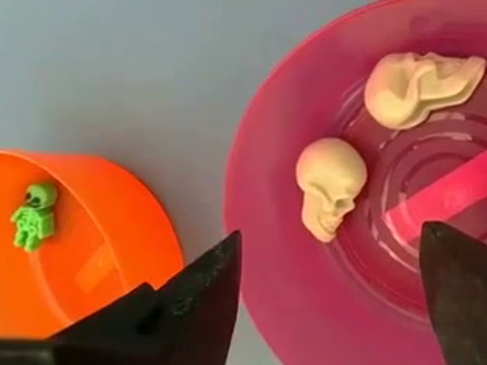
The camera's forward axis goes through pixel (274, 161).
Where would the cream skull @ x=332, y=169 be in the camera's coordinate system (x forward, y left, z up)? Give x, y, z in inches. (6.1, -0.7, -0.1)
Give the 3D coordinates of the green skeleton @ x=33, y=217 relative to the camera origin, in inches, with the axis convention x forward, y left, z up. (9.0, 4.5, -1.0)
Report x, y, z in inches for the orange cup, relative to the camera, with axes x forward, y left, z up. (9.4, 5.0, -2.5)
